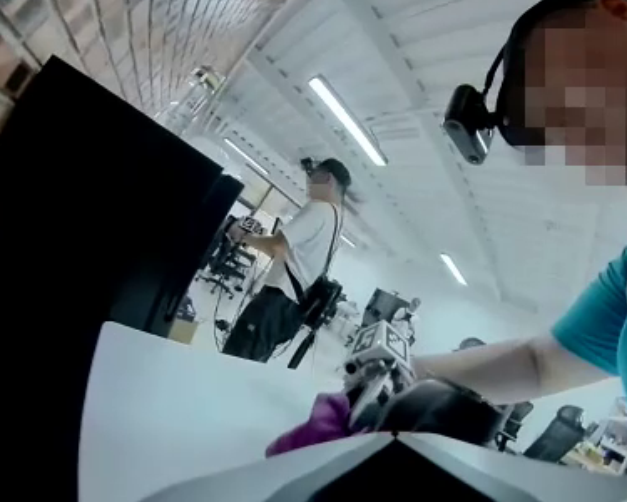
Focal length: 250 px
Pixel (581,266) sits 2.07 meters from the camera.
By my estimate, pixel (418,251) is 4.60 meters from the camera.
Between pixel (418,251) and pixel (570,171), the distance is 3.20 meters.
